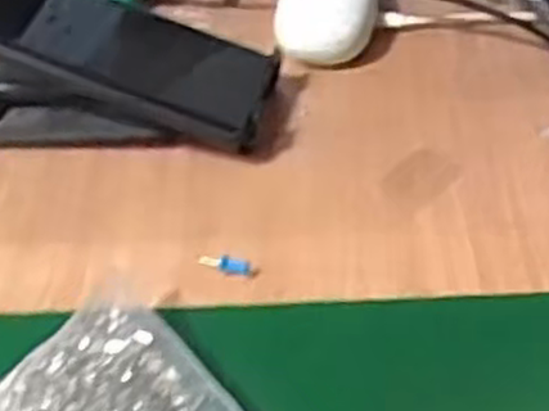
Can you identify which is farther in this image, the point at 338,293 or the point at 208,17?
the point at 208,17

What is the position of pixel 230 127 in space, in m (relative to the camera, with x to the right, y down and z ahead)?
(-0.021, -0.037, 0.471)

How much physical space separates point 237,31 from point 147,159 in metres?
0.148

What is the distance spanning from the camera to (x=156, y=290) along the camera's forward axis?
0.427m

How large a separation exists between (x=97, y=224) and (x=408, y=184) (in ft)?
0.481

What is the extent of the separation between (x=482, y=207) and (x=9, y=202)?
22.6cm

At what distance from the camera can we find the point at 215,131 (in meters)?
0.471

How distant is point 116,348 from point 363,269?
110 millimetres

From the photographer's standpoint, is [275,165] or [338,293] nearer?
[338,293]

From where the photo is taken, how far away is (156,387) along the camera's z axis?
1.234 feet

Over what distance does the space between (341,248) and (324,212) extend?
24 millimetres

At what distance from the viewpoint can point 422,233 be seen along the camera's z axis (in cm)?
43.4

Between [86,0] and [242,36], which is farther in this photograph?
[242,36]

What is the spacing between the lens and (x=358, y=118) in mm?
499

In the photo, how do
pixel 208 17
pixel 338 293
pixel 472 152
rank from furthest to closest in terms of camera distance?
pixel 208 17 > pixel 472 152 > pixel 338 293

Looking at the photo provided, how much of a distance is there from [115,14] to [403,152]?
163mm

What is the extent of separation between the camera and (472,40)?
553mm

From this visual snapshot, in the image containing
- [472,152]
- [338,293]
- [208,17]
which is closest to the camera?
[338,293]

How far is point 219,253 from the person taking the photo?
436 millimetres

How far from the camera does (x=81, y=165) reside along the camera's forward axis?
0.497m

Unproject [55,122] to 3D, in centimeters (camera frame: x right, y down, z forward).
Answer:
(-11.2, -4.3, 51.3)

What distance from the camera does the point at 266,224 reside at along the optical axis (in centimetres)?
44.5

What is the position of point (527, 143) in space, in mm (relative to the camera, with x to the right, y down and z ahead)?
(124, -31, 470)
